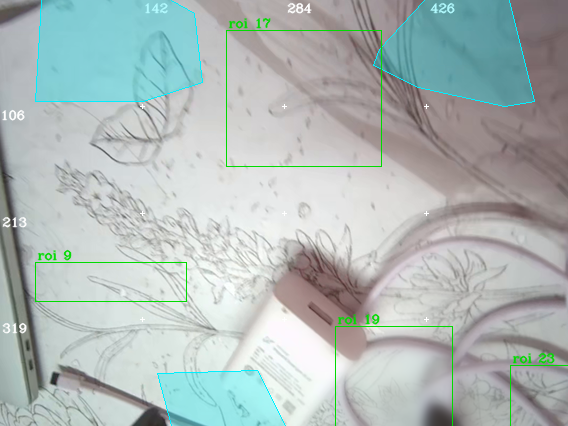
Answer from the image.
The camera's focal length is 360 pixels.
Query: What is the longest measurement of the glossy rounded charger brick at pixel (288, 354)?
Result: Roughly 6.2cm.
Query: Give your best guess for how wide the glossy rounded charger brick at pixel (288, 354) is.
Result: Roughly 4.4cm.
